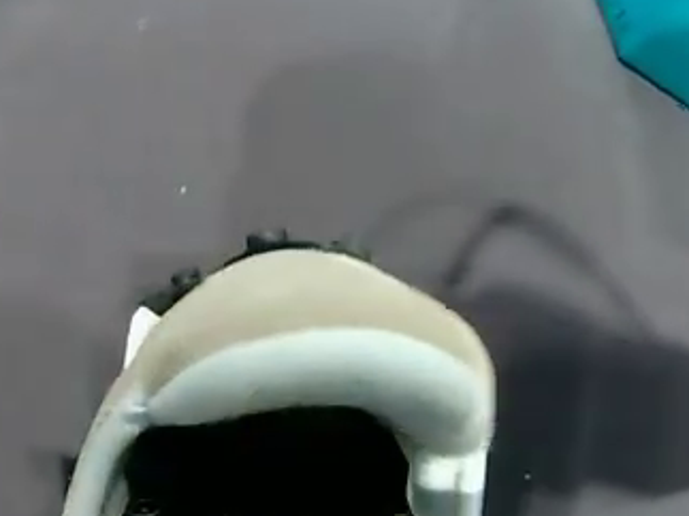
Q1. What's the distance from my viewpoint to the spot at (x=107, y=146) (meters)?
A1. 0.157 metres

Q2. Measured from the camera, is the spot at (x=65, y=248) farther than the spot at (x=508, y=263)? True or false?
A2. False

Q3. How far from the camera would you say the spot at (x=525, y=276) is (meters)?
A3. 0.204 metres

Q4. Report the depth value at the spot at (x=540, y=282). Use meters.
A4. 0.206 metres

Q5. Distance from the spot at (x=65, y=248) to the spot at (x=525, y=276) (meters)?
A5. 0.200 metres

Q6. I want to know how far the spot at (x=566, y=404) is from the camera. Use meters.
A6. 0.197 metres

